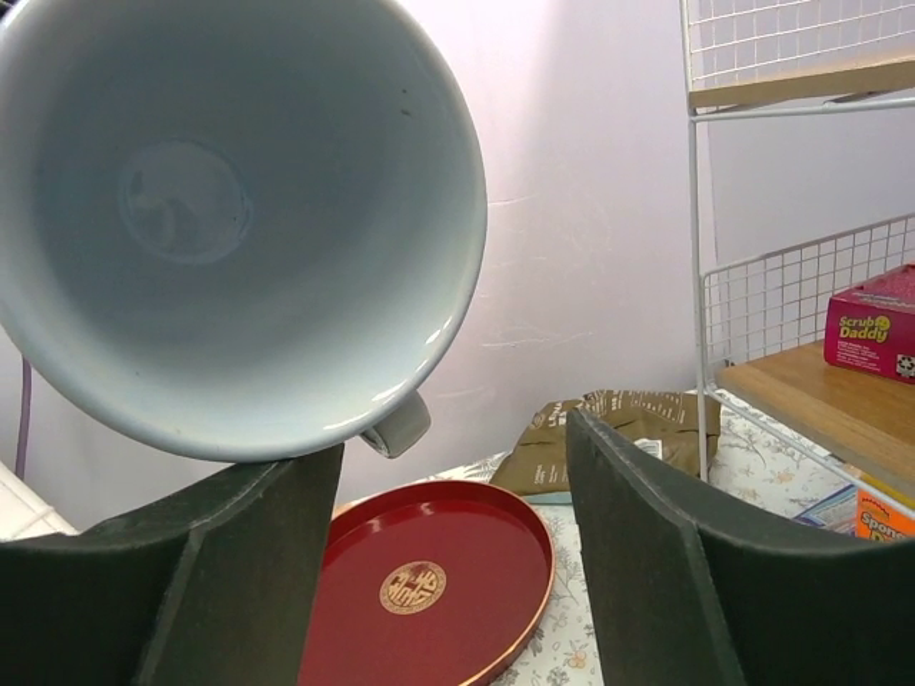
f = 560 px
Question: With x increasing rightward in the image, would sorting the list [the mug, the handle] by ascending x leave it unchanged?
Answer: yes

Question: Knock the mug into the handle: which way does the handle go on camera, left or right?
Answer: right

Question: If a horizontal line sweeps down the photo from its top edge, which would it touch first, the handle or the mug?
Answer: the mug

